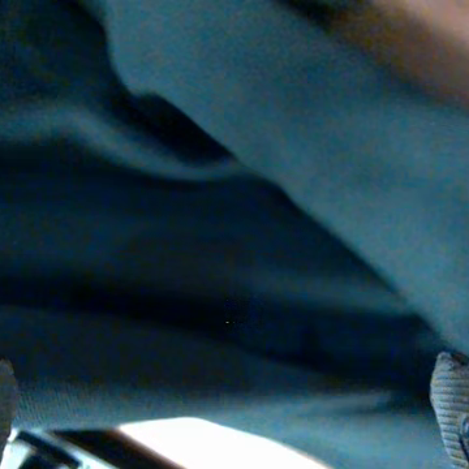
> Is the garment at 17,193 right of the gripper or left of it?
left
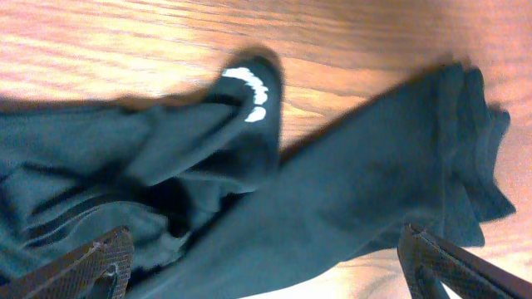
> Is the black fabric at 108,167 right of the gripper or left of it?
left
